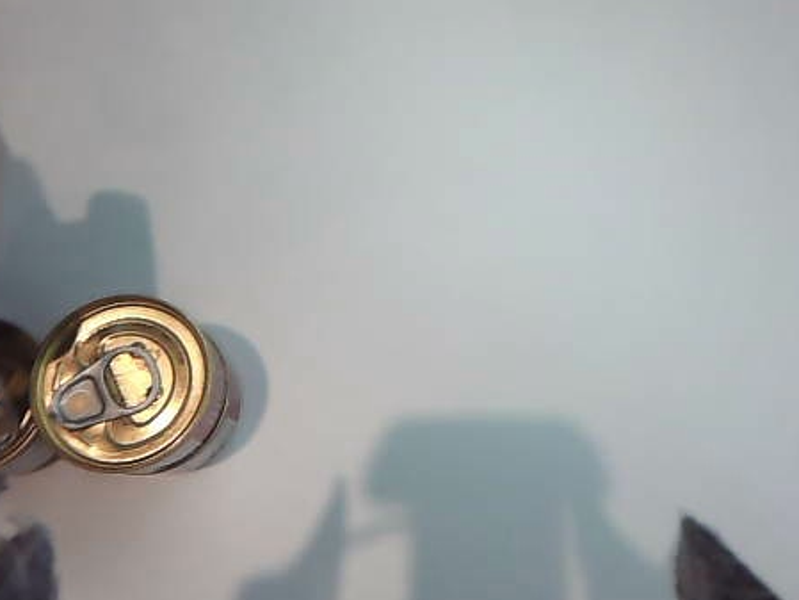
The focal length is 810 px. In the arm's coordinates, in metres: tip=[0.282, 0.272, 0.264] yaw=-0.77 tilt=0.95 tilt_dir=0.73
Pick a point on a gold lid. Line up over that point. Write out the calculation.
Gold lid: at (123, 372)
Going straight down, the gripper lands at: (359, 541)
Error right in the image ≈ -0.076 m
Error up in the image ≈ 0.047 m
Image right, in the arm's axes = (cos(yaw), sin(yaw)) = (cos(-0.77), sin(-0.77)) = (0.718, -0.696)
Image up, in the arm's axes = (-sin(yaw), cos(yaw)) = (0.696, 0.718)
Move = error right × image right + error up × image up = -0.076 × (0.718, -0.696) + 0.047 × (0.696, 0.718) = (-0.022, 0.087) m
Goal = tip + move = (0.282, 0.272) + (-0.022, 0.087) = (0.260, 0.359) m
Distance to move = √((-0.022)² + 0.087²) = 0.090 m
Already lined up (within 0.02 m)? 0.090 ≥ 0.02, so no
